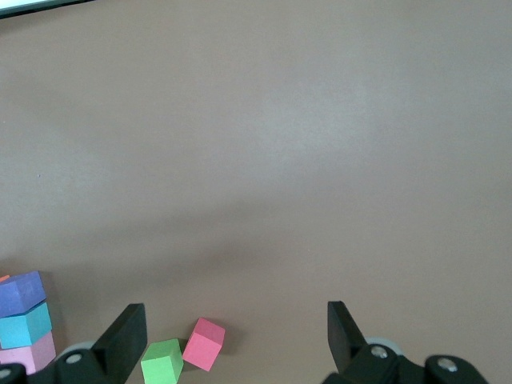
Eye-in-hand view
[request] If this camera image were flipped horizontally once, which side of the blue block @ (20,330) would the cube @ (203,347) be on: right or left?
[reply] left
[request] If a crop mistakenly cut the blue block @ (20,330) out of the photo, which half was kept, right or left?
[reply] right
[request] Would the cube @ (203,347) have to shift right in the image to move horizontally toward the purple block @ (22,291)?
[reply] no
